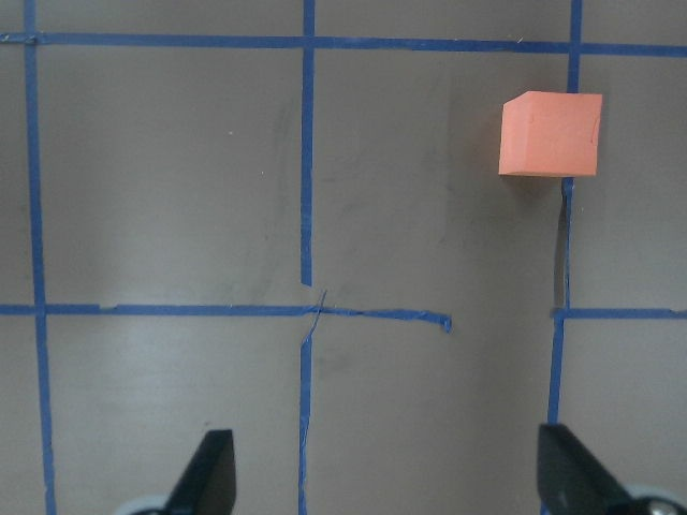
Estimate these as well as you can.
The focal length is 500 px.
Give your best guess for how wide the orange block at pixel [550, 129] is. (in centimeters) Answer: 7.7 cm.
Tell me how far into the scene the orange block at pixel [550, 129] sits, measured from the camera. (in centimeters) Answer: 39.2 cm.
